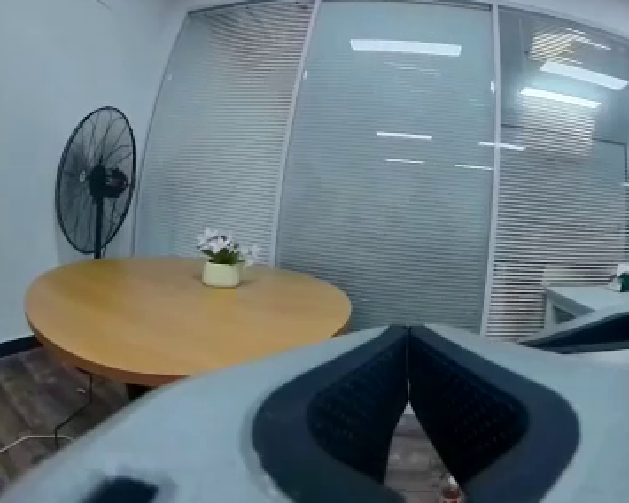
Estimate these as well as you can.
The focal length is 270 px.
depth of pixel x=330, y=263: 1.4 meters
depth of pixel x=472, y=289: 1.2 meters
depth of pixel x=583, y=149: 0.9 meters
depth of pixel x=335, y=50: 1.3 meters
